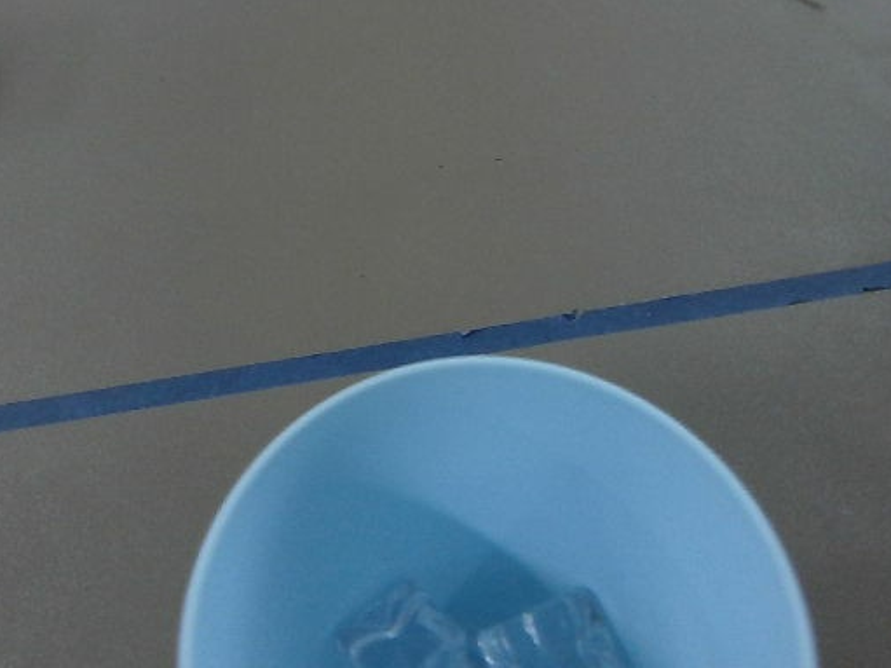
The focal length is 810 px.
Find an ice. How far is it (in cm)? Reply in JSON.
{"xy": [398, 632], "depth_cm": 17.4}
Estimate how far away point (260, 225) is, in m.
0.284
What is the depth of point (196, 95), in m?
0.346
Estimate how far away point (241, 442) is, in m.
0.223
